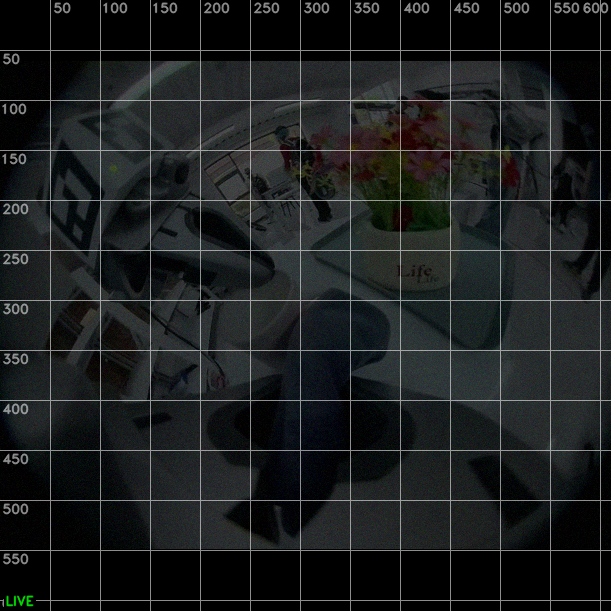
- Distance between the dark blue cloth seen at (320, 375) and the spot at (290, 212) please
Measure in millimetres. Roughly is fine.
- 3652 millimetres
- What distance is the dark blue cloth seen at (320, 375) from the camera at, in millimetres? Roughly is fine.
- 69 millimetres
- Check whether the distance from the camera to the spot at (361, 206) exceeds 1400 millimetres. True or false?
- True
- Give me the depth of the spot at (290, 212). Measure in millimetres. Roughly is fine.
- 3001 millimetres
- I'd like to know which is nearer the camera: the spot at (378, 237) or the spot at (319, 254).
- The spot at (378, 237)
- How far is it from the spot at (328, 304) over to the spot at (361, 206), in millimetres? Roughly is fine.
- 2450 millimetres
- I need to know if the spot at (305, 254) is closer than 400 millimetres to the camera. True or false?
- True
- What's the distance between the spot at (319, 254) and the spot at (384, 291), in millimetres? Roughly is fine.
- 169 millimetres
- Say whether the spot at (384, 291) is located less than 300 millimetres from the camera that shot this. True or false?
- True
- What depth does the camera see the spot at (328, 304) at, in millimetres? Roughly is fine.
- 105 millimetres
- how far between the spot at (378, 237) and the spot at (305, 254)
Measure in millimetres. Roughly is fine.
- 207 millimetres
